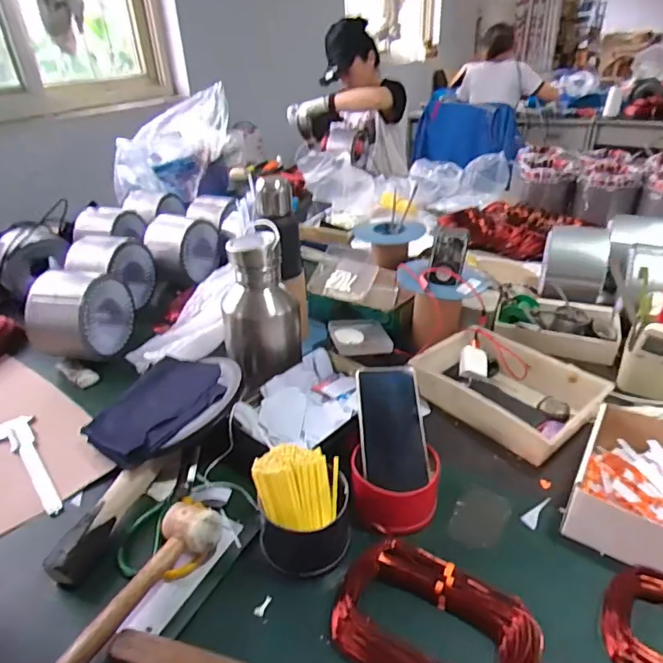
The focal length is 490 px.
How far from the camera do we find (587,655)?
44.9 centimetres

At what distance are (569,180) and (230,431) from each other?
123.1cm

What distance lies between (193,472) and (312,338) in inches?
14.49

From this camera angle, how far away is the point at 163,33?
2.37 m

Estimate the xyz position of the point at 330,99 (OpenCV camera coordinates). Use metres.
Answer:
(-0.004, -0.919, 1.922)

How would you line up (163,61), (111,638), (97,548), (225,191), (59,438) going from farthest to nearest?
1. (163,61)
2. (225,191)
3. (59,438)
4. (97,548)
5. (111,638)

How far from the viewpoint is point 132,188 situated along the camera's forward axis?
5.066 ft

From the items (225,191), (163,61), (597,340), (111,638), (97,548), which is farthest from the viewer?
(163,61)

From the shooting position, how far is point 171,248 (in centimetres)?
114.4

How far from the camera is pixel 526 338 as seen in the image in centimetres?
85.9

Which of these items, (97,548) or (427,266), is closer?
(97,548)

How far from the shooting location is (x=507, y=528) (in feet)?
1.86

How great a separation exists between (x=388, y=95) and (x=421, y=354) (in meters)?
1.45

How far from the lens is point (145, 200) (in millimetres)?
1357

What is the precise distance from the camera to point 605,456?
24.19 inches

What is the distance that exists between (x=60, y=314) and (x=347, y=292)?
0.51m

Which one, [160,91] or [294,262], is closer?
[294,262]

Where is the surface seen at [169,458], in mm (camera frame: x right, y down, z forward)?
(-213, 167, 642)

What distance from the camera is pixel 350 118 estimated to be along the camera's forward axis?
2.08m

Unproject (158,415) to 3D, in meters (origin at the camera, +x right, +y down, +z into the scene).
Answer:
(-0.228, 0.111, 0.641)

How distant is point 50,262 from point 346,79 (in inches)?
57.56

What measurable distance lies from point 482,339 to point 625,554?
384 millimetres

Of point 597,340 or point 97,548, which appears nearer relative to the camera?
point 97,548
